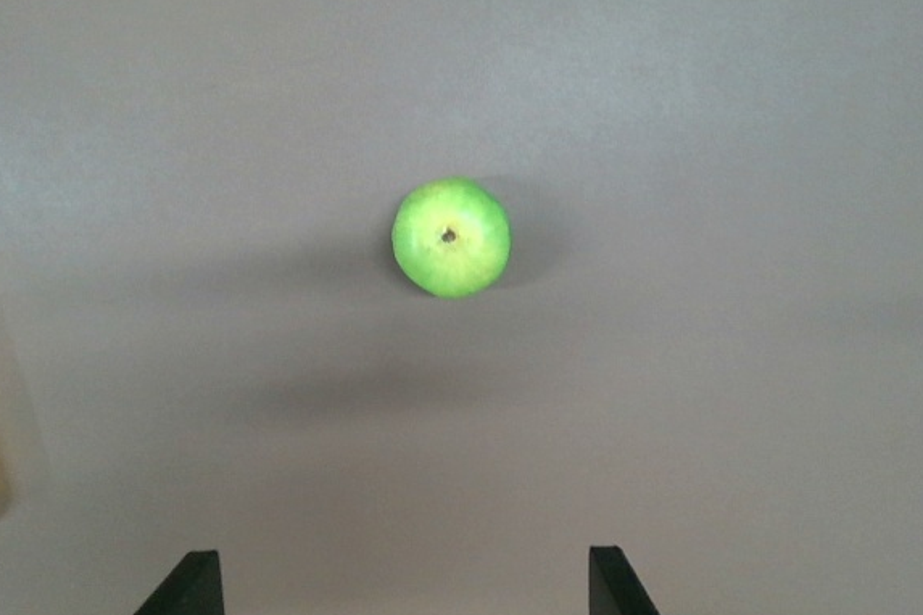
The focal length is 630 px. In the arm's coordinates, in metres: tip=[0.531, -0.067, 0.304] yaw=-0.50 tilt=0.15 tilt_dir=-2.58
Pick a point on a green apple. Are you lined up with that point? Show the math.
Green apple: at (451, 229)
Where the gripper would land: (458, 311)
Error right in the picture ≈ -0.001 m
Error up in the picture ≈ 0.065 m
Picture right, in the arm's axes = (cos(yaw), sin(yaw)) = (cos(-0.50), sin(-0.50)) = (0.878, -0.479)
Picture up, in the arm's axes = (-sin(yaw), cos(yaw)) = (0.479, 0.878)
Move = error right × picture right + error up × picture up = -0.001 × (0.878, -0.479) + 0.065 × (0.479, 0.878) = (0.030, 0.058) m
New position = tip + move = (0.531, -0.067) + (0.030, 0.058) = (0.561, -0.009) m
Distance to move = √(0.030² + 0.058²) = 0.065 m
Lined up (within 0.02 m)? 0.065 ≥ 0.02, so no
